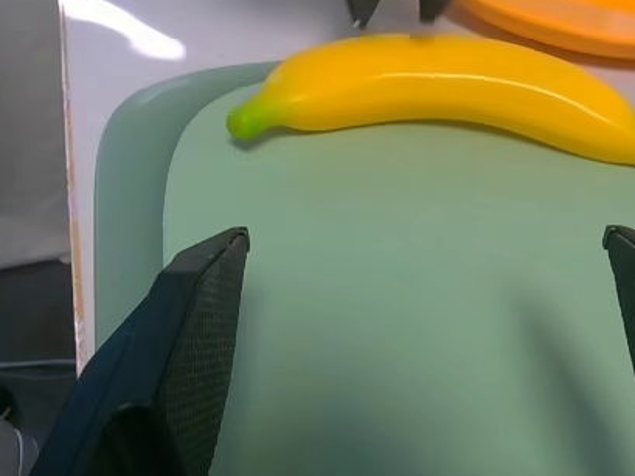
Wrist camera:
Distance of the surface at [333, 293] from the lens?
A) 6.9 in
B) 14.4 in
A
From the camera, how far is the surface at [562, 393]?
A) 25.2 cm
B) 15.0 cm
B
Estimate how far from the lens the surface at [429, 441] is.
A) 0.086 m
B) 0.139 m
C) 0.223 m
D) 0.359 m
B
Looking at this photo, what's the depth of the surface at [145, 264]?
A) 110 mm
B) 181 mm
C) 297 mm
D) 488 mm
B
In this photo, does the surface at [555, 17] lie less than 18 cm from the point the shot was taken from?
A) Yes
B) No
B
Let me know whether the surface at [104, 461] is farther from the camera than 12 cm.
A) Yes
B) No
B
